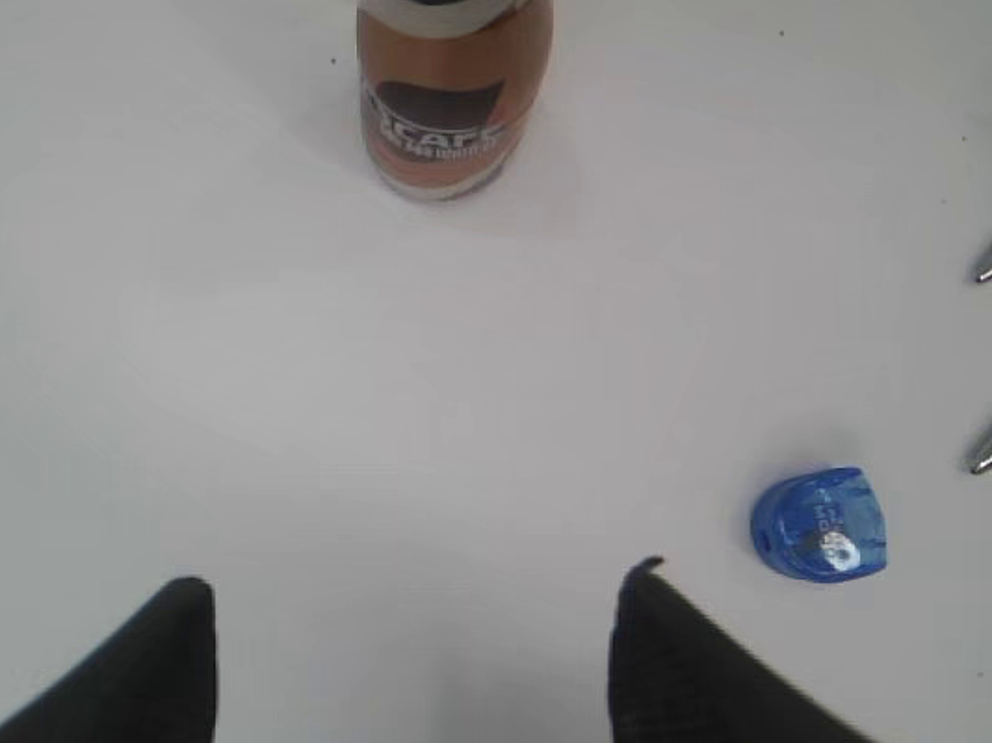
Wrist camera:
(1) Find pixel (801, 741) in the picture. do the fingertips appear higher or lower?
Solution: higher
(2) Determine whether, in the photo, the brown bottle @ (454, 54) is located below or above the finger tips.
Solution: above
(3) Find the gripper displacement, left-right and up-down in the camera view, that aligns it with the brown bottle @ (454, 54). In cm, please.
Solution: right: 1.1 cm; up: 7.1 cm
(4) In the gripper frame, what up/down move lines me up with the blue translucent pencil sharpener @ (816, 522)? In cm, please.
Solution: down: 7.4 cm
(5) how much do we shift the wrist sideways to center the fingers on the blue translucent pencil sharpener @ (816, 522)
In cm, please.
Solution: right: 13.5 cm
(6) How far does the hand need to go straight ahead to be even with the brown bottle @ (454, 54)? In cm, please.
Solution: 15.3 cm
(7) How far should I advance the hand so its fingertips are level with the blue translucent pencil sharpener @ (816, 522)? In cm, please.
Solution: 17.0 cm
